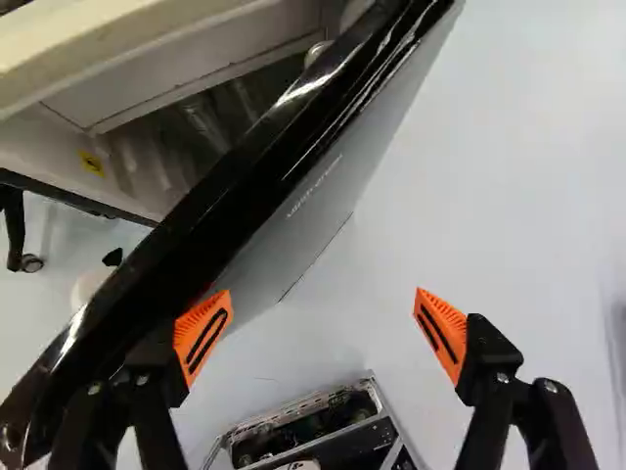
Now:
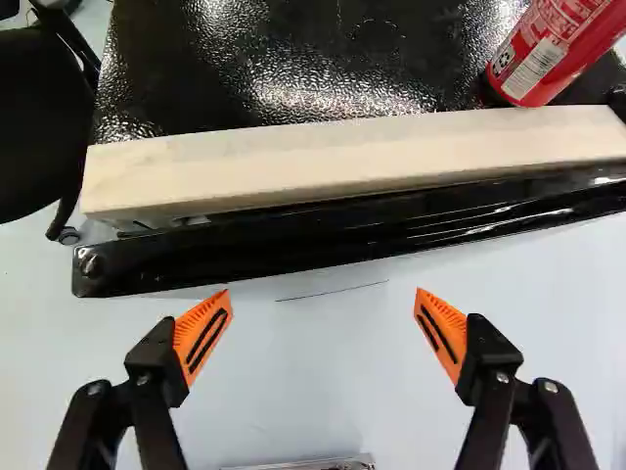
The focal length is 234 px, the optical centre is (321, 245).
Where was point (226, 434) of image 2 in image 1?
[238, 393]
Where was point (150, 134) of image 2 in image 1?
out of view
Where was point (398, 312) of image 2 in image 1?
[368, 241]
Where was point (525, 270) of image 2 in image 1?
[483, 166]
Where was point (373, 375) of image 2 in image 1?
[358, 304]
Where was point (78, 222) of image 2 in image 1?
[36, 247]
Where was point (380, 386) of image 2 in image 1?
[368, 311]
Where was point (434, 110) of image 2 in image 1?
out of view
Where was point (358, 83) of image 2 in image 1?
out of view
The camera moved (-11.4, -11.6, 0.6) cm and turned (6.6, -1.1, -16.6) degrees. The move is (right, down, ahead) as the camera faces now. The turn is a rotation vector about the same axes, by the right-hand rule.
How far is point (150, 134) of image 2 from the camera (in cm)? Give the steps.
Match in image 1: out of view, so can't triangulate
Depth by eye ≈ 15.4 cm
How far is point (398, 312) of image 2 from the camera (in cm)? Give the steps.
Match in image 1: (368, 241)
Lens distortion: small
Corrected for the turn = (368, 241) rotated by (-6.6, 1.1, 16.6) degrees = (368, 282)
Disparity in x = 368 − 398 = -30 px
Pixels from centre = 368 − 321 = 47 px
Depth = (focal length × move right − pixels from centre × move ahead) ÷ disparity = (234 × (-11.4) − 47 × 0.6) ÷ (-30) = (-2667.6 − 28.2) ÷ (-30) = -2695.8 ÷ (-30) = 89.9 cm
